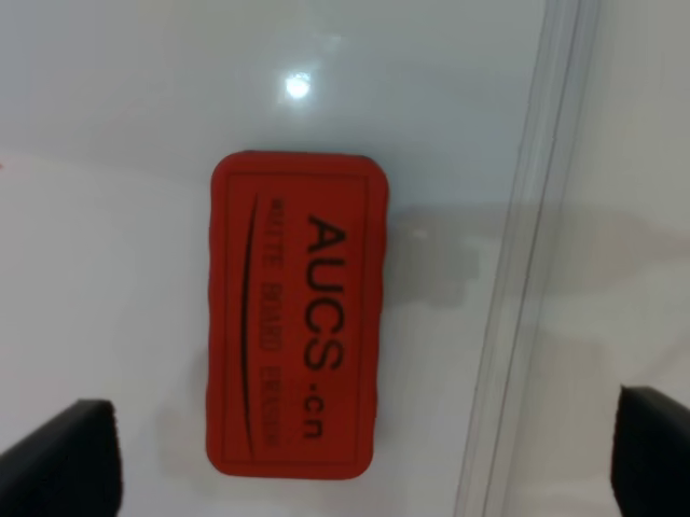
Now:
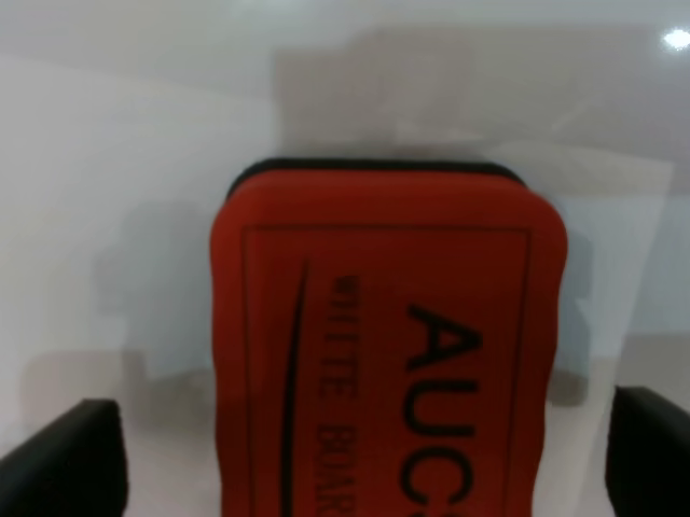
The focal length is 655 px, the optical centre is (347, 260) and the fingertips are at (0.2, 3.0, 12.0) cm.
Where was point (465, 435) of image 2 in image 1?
[339, 291]
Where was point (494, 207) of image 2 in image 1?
[348, 164]
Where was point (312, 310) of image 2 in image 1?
[259, 217]
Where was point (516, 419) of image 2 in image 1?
[363, 281]
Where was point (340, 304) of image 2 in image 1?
[273, 214]
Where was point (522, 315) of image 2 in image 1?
[366, 221]
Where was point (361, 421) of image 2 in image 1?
[284, 281]
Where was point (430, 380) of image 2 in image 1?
[320, 258]
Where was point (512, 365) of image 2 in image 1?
[360, 249]
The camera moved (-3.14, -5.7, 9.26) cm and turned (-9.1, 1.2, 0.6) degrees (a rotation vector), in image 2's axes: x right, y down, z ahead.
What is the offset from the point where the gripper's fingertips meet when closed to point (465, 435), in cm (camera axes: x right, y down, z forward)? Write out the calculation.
Same point in image 1: (339, 291)
Lens distortion: small
Without the rotation = (339, 291) rotated by (9.1, -1.2, -0.6) degrees = (325, 187)
Disparity in y = 187 - 435 = -248 px
Pixels from centre = 187 - 260 = -73 px
Depth = (focal length * move down - pixels from centre * move ahead) / disparity = (655 * (-5.7) - (-73) * 9.26) / (-248) = (-3733.5 - (-675.98)) / (-248) = -3057.52 / (-248) = 12.3 cm
Right of the camera = (x - centre x) * depth / focal length = (465 - 347) * 12.3 / 655 = 2.2 cm
Down from the camera = (y - centre y) * depth / focal length = (435 - 260) * 12.3 / 655 = 3.3 cm
From the fingertips = (right, down, depth) - fingertips = (2.2, 3.3, 12.3) - (0.2, 3.0, 12.0) = (2.0, 0.3, 0.3) cm
Is that point where the fingertips would close? yes
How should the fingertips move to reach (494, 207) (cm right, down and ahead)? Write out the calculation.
Same point in image 1: (348, 164)
Lens distortion: small
Without the rotation = (348, 164) rotated by (9.1, -1.2, -0.6) degrees = (332, 54)
Disparity in x = 332 - 494 = -162 px
Pixels from centre = 332 - 347 = -15 px
Depth = (focal length * move right - pixels from centre * move ahead) / disparity = (655 * (-3.14) - (-15) * 9.26) / (-162) = (-2056.7 - (-138.9)) / (-162) = -1917.8 / (-162) = 11.8 cm
Right of the camera = (x - centre x) * depth / focal length = (494 - 347) * 11.8 / 655 = 2.6 cm
Down from the camera = (y - centre y) * depth / focal length = (207 - 260) * 11.8 / 655 = -1.0 cm
From the fingertips = (right, down, depth) - fingertips = (2.6, -1.0, 11.8) - (0.2, 3.0, 12.0) = (2.4, -4.0, -0.2) cm
Is that point where the fingertips would close? no
